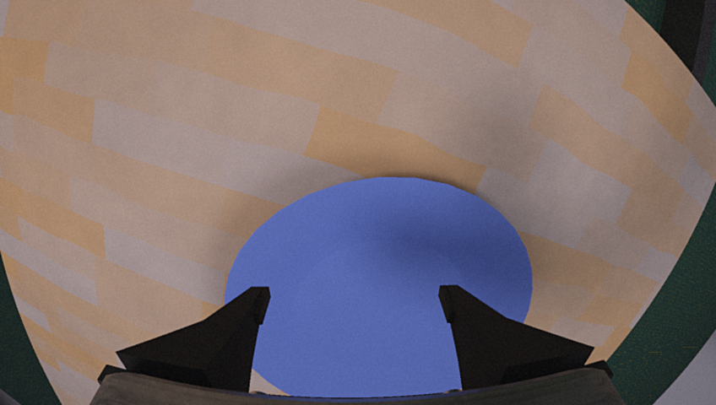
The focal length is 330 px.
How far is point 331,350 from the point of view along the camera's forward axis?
292 millimetres

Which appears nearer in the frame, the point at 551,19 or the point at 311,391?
the point at 551,19

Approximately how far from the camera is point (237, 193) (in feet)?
0.764

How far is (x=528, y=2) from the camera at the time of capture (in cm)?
18.5

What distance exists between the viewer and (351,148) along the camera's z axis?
0.224m

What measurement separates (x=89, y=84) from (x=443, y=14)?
0.895 ft

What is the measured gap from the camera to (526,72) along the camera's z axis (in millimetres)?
205

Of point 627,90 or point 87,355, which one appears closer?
point 627,90

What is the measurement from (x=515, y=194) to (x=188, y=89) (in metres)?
0.257

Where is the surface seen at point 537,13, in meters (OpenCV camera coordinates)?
(0.130, -0.137, 0.187)

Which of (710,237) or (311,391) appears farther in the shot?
(710,237)

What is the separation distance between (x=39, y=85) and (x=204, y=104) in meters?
0.184

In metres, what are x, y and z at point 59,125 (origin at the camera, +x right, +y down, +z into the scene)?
(-0.262, -0.068, 0.201)

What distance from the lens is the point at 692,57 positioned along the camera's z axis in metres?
0.742

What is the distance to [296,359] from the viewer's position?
11.36 inches

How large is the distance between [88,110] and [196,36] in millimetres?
117

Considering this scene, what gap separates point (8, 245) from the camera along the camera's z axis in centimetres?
24.4
